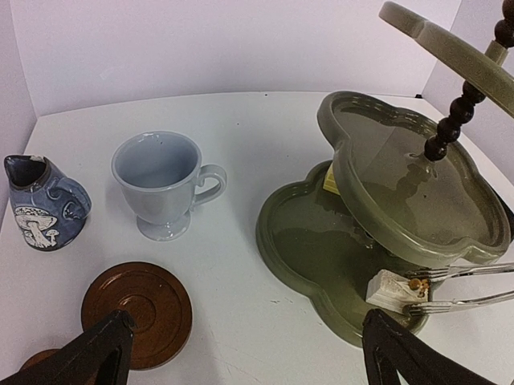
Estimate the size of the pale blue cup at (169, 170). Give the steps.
True size ≈ 8.9 cm
Edges: (132, 209), (195, 144)
Apparent size = sqrt((195 - 132)^2 + (209 - 144)^2) = 91 px
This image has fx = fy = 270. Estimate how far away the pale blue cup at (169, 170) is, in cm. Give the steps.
Distance from the camera = focal length * true size / apparent size = 270 * 8.9 / 91 = 26.4 cm
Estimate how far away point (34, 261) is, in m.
0.24
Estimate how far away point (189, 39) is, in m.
0.46
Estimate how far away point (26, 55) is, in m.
0.34
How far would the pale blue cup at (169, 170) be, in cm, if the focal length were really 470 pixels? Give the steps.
Distance from the camera = focal length * true size / apparent size = 470 * 8.9 / 91 = 46.0 cm
